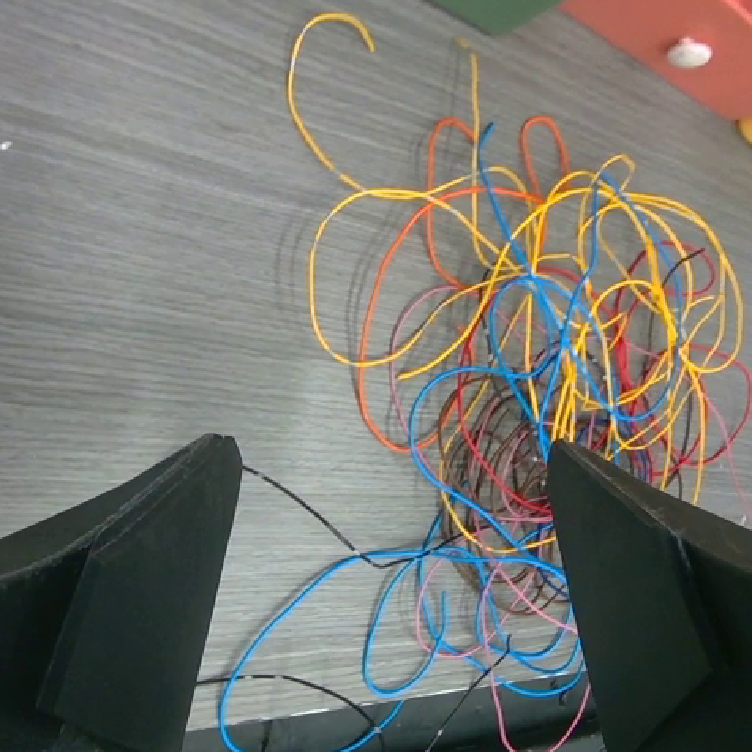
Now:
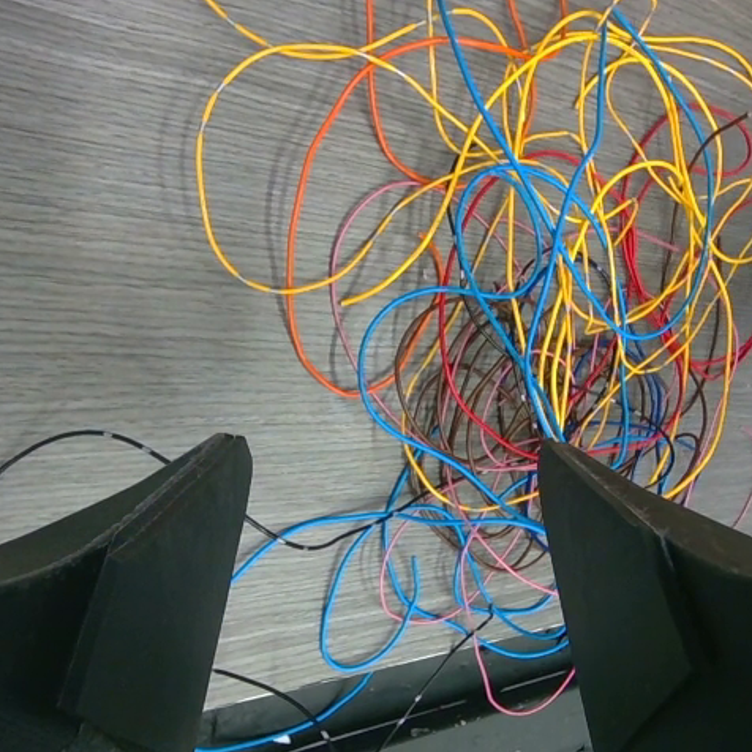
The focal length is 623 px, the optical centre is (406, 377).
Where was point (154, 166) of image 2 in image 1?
[272, 268]
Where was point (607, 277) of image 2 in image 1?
[601, 367]
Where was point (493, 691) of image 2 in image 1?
[506, 731]
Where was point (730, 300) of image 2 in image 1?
[703, 392]
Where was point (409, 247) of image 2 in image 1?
[450, 336]
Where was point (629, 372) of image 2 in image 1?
[620, 446]
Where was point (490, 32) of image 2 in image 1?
[514, 183]
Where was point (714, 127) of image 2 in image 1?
[682, 255]
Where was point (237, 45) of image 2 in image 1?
[337, 186]
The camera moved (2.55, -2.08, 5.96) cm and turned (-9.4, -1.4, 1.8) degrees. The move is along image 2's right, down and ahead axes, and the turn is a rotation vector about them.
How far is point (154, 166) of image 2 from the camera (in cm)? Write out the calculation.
In image 1: (272, 268)
Lens distortion: small
Without the rotation = (272, 268) rotated by (9.4, 1.4, -1.8) degrees = (277, 164)
Shift in x = 277 - 154 = 123 px
Pixels from centre = 277 - 406 = -129 px
Depth = (focal length * move right - pixels from centre * move ahead) / shift = (623 * 2.55 - (-129) * 5.96) / 123 = (1588.65 - (-768.84)) / 123 = 2357.49 / 123 = 19.2 cm
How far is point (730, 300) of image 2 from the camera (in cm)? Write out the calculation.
In image 1: (703, 392)
Lens distortion: small
Without the rotation = (703, 392) rotated by (9.4, 1.4, -1.8) degrees = (724, 279)
Shift in y = 279 - 300 = -21 px
Pixels from centre = 279 - 377 = -98 px
Depth = (focal length * move down - pixels from centre * move ahead) / shift = (623 * (-2.08) - (-98) * 5.96) / (-21) = (-1295.84 - (-584.08)) / (-21) = -711.76 / (-21) = 33.9 cm
